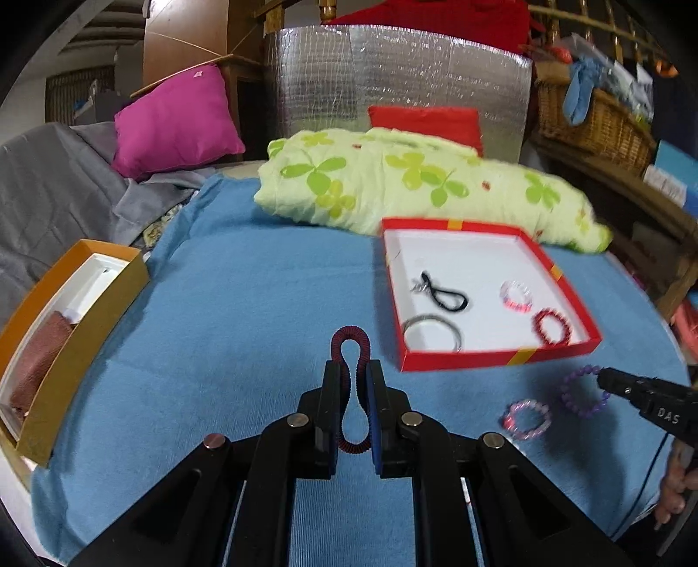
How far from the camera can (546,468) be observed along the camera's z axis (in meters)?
0.15

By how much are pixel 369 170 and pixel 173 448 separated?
471 mm

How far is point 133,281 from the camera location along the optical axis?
1.021ft

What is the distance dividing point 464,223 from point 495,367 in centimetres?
27.2

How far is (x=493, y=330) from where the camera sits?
0.877ft

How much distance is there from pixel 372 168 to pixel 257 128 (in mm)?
725

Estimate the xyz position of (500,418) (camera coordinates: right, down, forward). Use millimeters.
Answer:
(134, 106, 192)

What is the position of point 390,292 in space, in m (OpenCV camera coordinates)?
(0.050, -0.008, 0.323)

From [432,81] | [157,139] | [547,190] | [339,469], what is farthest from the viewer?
[432,81]

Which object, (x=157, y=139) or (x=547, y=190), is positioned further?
(x=157, y=139)

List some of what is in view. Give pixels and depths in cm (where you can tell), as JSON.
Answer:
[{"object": "green flowered pillow", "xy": [414, 183], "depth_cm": 41.9}, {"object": "dark red coil bracelet", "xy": [351, 349]}, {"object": "magenta cushion", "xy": [174, 117], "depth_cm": 47.5}, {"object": "blue cloth", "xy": [244, 313], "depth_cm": 29.5}, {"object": "wicker basket", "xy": [597, 117]}, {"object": "orange box", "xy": [65, 353]}]

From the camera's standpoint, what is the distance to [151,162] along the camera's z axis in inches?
19.02

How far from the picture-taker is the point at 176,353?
0.25 metres

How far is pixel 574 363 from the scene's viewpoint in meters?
0.23

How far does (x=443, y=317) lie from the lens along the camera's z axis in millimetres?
286

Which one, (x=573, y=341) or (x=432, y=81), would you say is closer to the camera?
(x=573, y=341)

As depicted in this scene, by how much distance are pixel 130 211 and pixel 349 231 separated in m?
0.48

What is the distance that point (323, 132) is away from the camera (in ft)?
1.63
